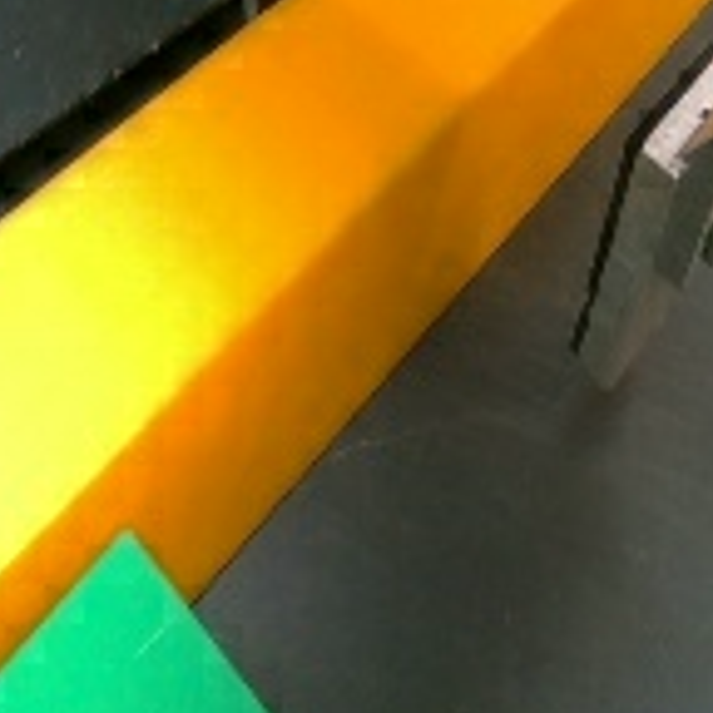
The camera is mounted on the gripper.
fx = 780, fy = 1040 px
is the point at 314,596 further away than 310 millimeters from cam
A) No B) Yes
A) No
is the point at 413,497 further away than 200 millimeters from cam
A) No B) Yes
A) No
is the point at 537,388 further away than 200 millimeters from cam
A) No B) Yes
A) No
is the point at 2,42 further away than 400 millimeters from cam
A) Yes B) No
B) No
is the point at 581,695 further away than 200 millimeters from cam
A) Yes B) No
B) No
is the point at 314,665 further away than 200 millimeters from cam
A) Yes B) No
B) No
